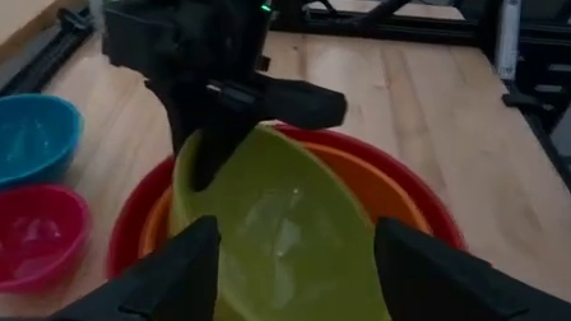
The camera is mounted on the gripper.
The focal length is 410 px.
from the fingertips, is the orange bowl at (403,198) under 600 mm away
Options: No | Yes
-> Yes
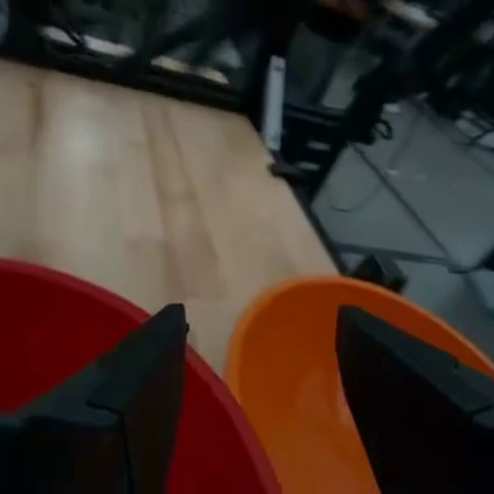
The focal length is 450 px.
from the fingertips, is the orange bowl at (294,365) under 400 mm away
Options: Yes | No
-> Yes
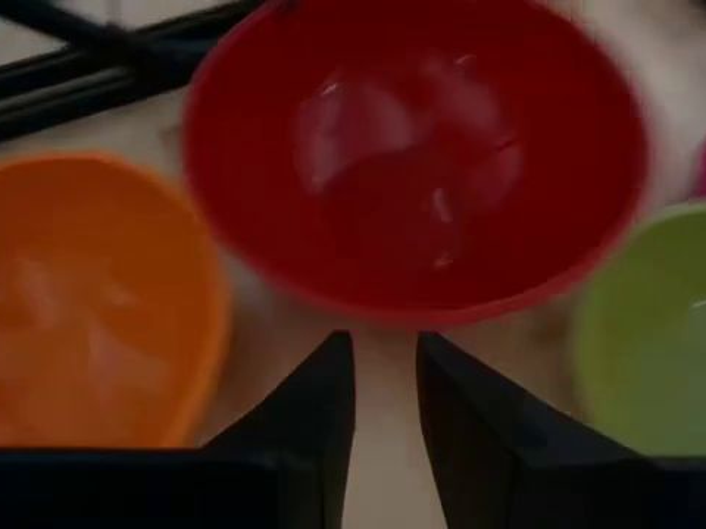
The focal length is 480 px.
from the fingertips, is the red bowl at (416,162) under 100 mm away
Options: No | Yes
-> No
